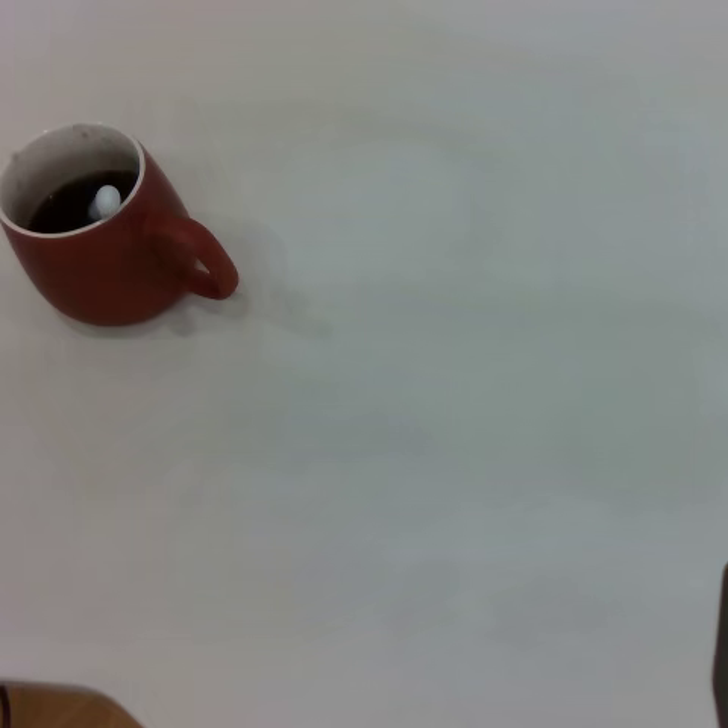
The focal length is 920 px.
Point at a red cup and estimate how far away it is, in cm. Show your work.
Position in the image: (93, 229)
Edges: (40, 290), (172, 185)
Span in pixels = √((172 − 40)² + (290 − 185)²) = 169 px
Physical span ≈ 9.7 cm
Depth = focal length × physical span ÷ span in pixels = 920 × 9.7 ÷ 169 = 52.8 cm
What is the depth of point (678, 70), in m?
0.663
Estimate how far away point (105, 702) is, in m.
0.452
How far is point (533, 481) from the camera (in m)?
0.508
